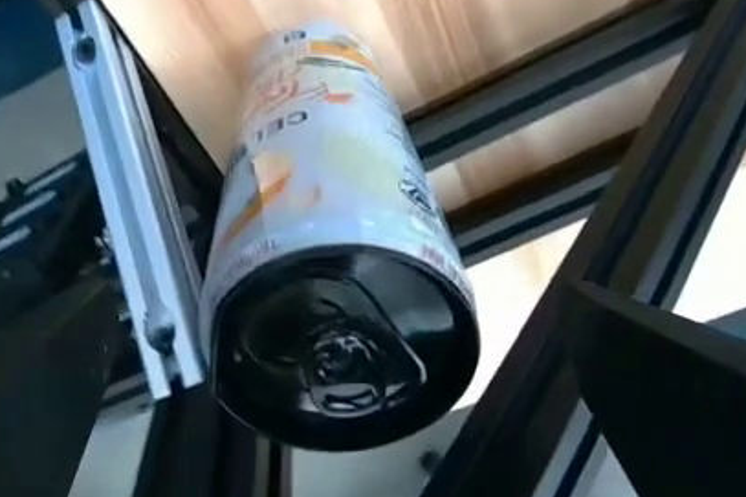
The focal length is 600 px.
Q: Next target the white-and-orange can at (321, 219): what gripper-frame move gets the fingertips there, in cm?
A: Left 0.6 cm; up 1.3 cm; forward 0.7 cm
